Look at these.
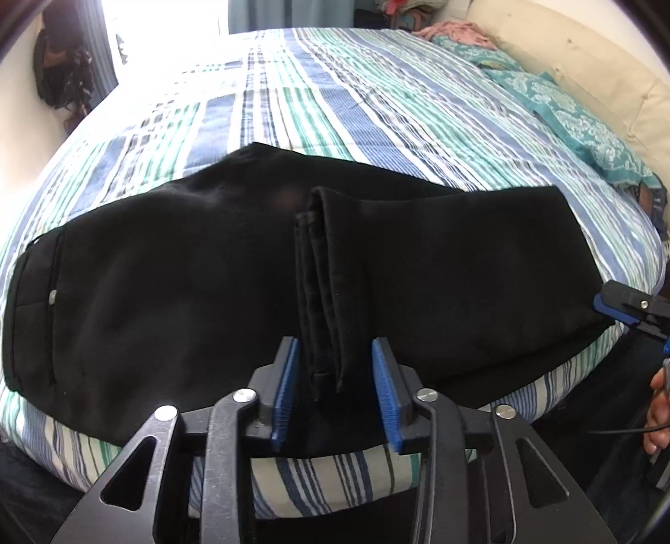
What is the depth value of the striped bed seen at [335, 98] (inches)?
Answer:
15.3 inches.
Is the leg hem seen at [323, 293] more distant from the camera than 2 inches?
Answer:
Yes.
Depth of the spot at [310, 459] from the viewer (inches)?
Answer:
4.6 inches.
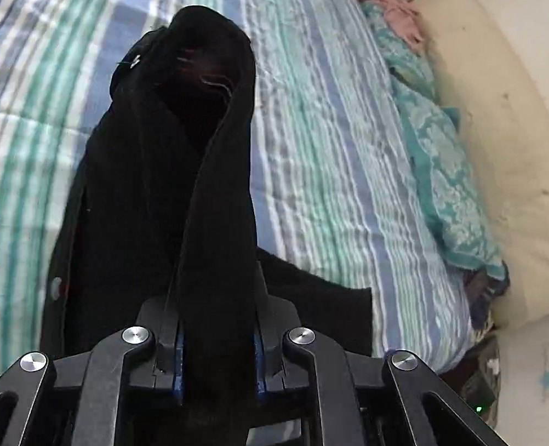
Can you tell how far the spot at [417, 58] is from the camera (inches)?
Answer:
47.7 inches.
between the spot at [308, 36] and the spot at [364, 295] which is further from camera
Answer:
The spot at [308, 36].
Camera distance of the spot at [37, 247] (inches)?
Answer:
8.8 inches.
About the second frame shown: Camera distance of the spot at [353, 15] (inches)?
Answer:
45.9 inches.
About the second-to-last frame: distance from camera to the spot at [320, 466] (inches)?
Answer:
4.5 inches.
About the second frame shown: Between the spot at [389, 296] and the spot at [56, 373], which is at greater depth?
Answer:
The spot at [389, 296].
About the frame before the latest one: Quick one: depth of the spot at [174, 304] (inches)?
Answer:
5.3 inches.
